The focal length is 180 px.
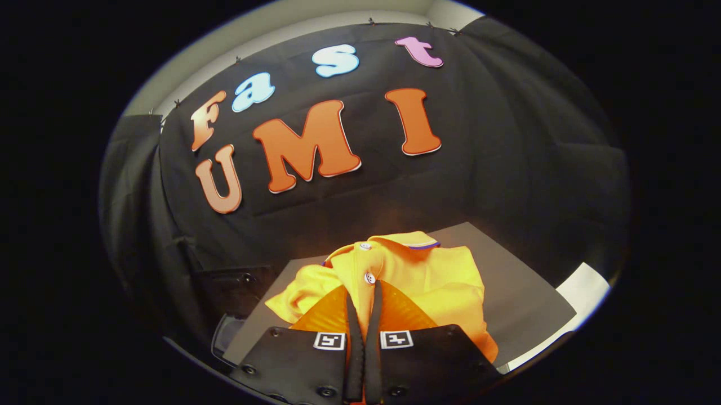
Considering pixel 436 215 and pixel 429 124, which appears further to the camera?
pixel 436 215

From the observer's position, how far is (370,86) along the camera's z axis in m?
0.555

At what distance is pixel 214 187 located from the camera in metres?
0.670

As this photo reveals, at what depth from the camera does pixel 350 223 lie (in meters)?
0.722

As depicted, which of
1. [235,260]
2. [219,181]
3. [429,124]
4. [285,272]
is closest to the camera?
[285,272]

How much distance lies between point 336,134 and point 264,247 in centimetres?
66.4

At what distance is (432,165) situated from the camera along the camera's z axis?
645 mm

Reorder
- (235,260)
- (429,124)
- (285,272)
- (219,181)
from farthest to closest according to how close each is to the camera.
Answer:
(235,260) > (219,181) > (429,124) > (285,272)

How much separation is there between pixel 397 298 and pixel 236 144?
867mm

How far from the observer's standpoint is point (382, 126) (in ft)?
1.982

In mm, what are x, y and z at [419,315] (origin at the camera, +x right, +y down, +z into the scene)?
(31, 69, 85)

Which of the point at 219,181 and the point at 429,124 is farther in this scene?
the point at 219,181

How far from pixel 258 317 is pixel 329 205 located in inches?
21.44

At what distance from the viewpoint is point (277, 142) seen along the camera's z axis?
61.3 centimetres

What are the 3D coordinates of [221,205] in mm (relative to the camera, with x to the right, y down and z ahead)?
(-701, -27, 701)

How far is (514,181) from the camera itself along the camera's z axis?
64.3 cm

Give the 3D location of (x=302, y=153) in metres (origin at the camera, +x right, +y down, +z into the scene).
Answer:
(-0.232, -0.239, 0.629)

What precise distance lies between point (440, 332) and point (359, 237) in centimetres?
68.5

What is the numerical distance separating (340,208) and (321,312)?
2.037 feet

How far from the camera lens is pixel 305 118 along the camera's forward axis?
1.942 feet

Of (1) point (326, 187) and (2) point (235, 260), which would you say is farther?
(2) point (235, 260)

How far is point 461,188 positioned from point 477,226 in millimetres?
225

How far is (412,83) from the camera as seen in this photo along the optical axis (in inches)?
21.40
